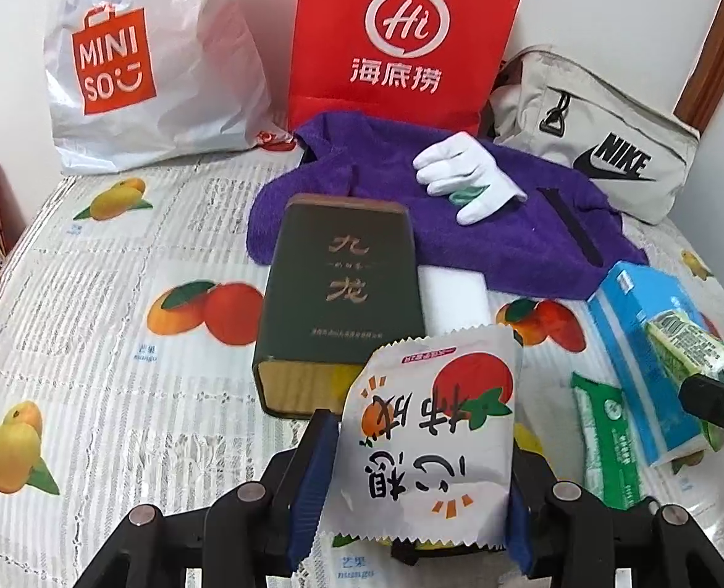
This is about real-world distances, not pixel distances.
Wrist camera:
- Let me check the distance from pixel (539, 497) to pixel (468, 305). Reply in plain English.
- The vector from pixel (539, 497) to pixel (468, 305) has a length of 16.8 cm.
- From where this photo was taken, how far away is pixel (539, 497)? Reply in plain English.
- The depth of pixel (539, 497) is 6.8 cm.
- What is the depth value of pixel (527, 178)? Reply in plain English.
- Pixel (527, 178) sits 41.5 cm from the camera.
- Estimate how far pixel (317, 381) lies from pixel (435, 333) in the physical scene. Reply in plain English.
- As the crow flies, pixel (435, 333) to pixel (317, 381) is 7.9 cm.
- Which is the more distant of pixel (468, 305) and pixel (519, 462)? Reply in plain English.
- Of the pair pixel (468, 305) and pixel (519, 462), the one farther out is pixel (468, 305).
